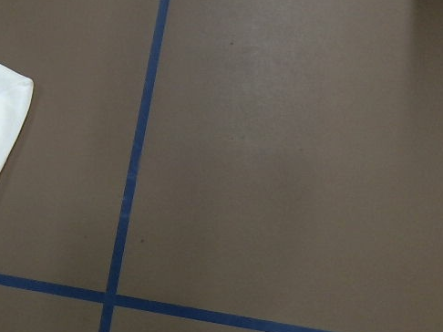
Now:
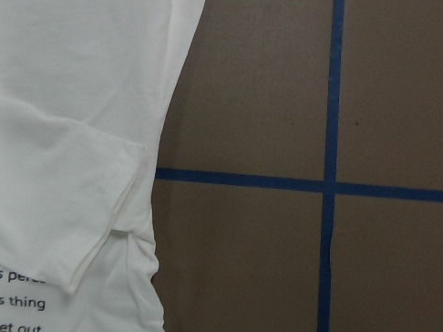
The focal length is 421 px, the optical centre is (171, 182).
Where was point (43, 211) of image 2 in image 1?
out of view
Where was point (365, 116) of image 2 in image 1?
[151, 235]
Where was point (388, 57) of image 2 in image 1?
[179, 181]
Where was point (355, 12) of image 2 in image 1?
[154, 138]
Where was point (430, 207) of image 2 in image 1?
[198, 325]
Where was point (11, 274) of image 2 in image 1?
out of view
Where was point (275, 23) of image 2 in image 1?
[83, 144]
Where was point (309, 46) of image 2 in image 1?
[109, 167]
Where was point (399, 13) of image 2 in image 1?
[194, 141]
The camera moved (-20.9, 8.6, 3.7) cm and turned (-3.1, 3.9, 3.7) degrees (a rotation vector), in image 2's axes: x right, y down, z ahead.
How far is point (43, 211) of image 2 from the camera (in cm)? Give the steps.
Match in image 1: out of view, so can't triangulate
Depth by eye ≈ 34.4 cm
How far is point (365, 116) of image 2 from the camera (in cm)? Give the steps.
Match in image 1: (151, 235)
Lens distortion: small
With the camera's turn undone = (151, 235) rotated by (3.1, -3.9, -3.7) degrees = (125, 214)
Shift in x = 125 - 365 = -240 px
Pixels from centre = 125 - 171 = -46 px
Depth = (focal length * move right - pixels from centre * move ahead) / shift = (421 * (-20.9) - (-46) * 3.7) / (-240) = (-8798.9 - (-170.2)) / (-240) = -8628.7 / (-240) = 36.0 cm
